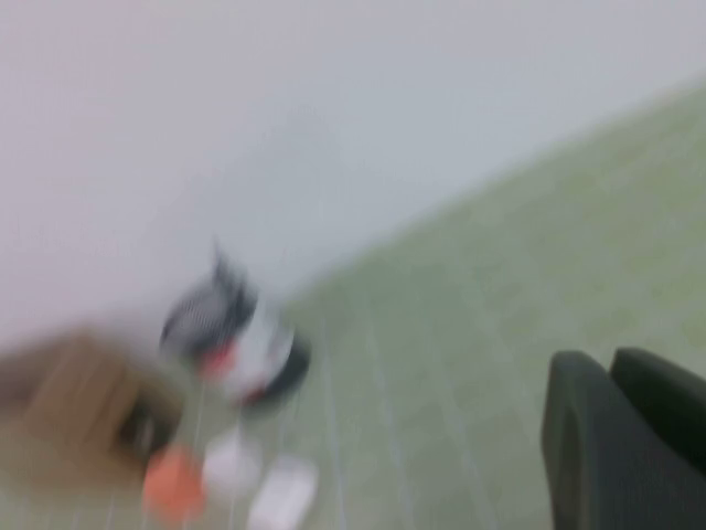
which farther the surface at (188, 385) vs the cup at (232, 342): the surface at (188, 385)
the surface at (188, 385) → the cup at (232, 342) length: 16.1cm
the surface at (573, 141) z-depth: 59.9cm
